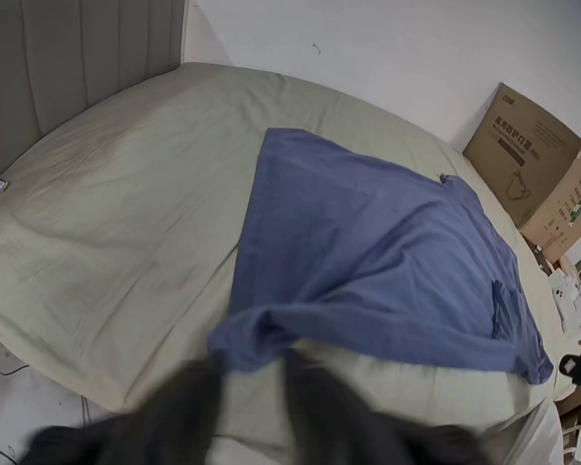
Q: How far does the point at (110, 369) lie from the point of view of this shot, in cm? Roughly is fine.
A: 13
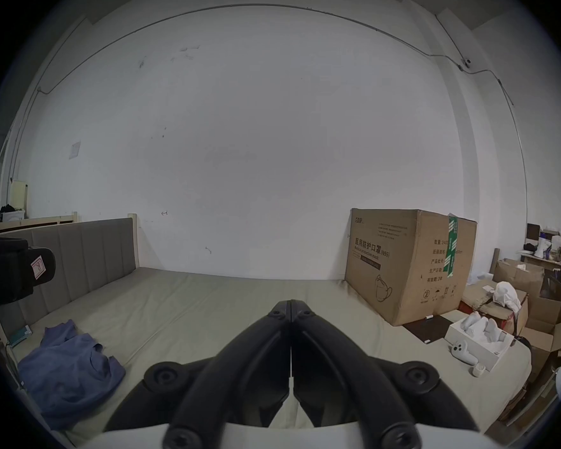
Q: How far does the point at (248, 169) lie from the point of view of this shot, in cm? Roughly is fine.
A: 109
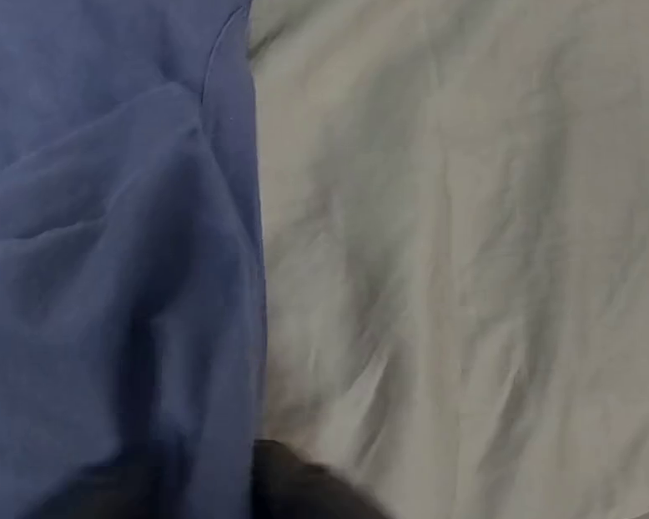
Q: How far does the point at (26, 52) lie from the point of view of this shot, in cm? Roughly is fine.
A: 17
